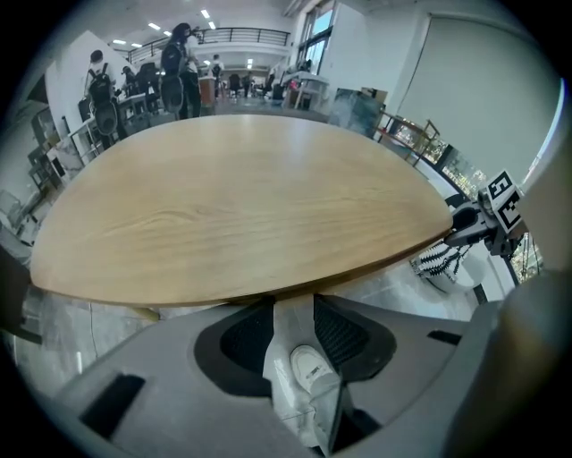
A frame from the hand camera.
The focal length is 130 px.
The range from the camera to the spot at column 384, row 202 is 132 millimeters.
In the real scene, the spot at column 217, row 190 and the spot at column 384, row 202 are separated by 168 millimeters, point to point.
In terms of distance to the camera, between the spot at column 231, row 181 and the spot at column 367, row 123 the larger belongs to the spot at column 367, row 123.
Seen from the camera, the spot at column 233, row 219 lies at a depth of 87 millimeters.
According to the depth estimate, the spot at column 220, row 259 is 69 millimeters from the camera.
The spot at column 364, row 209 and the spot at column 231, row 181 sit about 124 millimeters from each other.
